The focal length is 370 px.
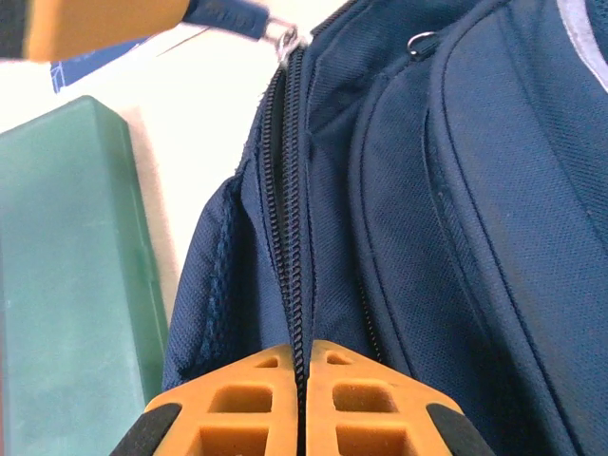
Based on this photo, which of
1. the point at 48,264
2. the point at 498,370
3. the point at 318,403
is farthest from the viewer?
the point at 48,264

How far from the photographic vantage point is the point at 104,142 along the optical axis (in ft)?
0.609

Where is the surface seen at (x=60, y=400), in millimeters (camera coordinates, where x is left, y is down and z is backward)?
(103, 73, -154)

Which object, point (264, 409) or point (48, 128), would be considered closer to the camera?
point (264, 409)

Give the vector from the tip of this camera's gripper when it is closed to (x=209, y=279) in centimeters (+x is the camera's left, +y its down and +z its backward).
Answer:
(3.3, -1.8, -3.0)

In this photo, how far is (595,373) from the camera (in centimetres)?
10.7

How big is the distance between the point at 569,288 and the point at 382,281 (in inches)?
2.29

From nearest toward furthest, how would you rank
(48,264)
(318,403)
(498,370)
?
1. (318,403)
2. (498,370)
3. (48,264)

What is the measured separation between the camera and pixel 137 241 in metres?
0.181

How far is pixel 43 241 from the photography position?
174 millimetres

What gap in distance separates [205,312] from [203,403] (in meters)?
0.059

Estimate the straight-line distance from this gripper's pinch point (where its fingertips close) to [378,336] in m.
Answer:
0.042

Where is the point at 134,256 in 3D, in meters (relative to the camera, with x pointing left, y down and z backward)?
(0.082, 0.014, -0.176)

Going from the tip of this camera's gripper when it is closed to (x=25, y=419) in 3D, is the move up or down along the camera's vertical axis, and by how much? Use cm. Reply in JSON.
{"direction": "down", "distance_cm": 4.6}

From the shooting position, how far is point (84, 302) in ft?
0.535

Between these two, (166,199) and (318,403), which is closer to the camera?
(318,403)

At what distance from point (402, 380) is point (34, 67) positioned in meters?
0.300

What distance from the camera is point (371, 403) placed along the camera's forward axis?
0.073 meters

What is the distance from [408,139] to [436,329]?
0.074m

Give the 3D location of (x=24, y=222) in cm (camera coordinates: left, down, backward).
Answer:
(13.7, -0.2, -17.8)

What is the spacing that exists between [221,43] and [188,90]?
0.115ft

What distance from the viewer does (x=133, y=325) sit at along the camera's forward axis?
0.160 m

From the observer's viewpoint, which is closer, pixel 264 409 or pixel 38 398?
pixel 264 409

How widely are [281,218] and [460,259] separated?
7.1cm

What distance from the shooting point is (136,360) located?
15.5 cm

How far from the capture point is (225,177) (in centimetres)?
19.3

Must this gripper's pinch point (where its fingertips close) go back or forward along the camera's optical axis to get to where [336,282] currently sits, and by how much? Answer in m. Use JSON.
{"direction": "forward", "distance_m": 0.040}
